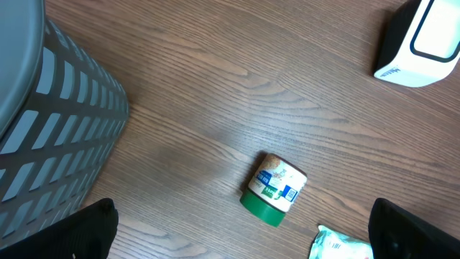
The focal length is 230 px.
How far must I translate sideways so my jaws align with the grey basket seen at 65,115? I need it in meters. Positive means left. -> +0.114
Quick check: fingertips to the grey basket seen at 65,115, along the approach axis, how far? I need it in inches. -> 3.0
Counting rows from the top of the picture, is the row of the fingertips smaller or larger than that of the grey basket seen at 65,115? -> larger
